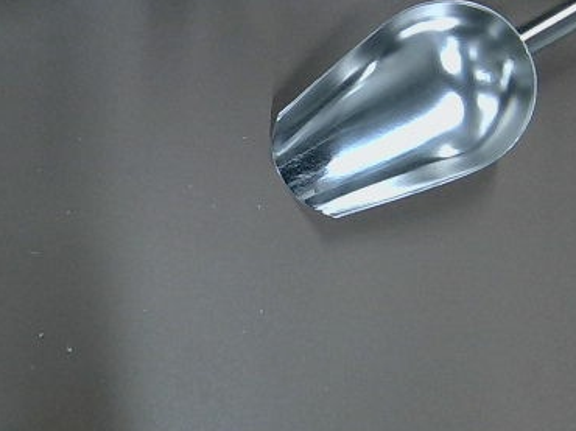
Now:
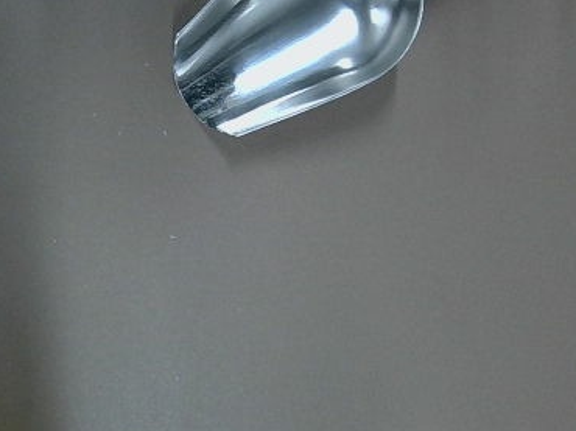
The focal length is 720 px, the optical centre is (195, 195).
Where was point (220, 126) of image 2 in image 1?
[317, 206]
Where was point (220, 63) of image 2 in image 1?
[321, 141]
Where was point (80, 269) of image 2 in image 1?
[168, 340]
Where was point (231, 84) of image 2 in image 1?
[330, 164]
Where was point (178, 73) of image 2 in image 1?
[277, 152]
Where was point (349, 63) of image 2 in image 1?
[454, 148]
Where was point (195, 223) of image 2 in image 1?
[285, 299]
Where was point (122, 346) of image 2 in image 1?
[206, 418]
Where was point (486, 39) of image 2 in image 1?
out of view
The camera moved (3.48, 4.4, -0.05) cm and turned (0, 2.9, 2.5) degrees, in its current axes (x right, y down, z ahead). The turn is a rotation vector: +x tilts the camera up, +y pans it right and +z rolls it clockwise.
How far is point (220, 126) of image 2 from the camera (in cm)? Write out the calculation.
In image 1: (317, 206)
Lens distortion: small
Without the rotation = (317, 206) rotated by (0, -2.9, -2.5) degrees = (280, 201)
Disparity in y = 201 − 126 = 75 px
Pixels from centre = 201 − 195 = 6 px
Depth = (focal length × move down − pixels from centre × move ahead) ÷ disparity = (720 × 4.4 − 6 × (-0.05)) ÷ 75 = (3168 − (-0.3)) ÷ 75 = 3168.3 ÷ 75 = 42.2 cm
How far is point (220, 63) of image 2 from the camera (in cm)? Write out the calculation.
In image 1: (321, 141)
Lens distortion: small
Without the rotation = (321, 141) rotated by (0, -2.9, -2.5) degrees = (281, 137)
Disparity in y = 137 − 63 = 74 px
Pixels from centre = 137 − 195 = -58 px
Depth = (focal length × move down − pixels from centre × move ahead) ÷ disparity = (720 × 4.4 − (-58) × (-0.05)) ÷ 74 = (3168 − 2.9) ÷ 74 = 3165.1 ÷ 74 = 42.8 cm
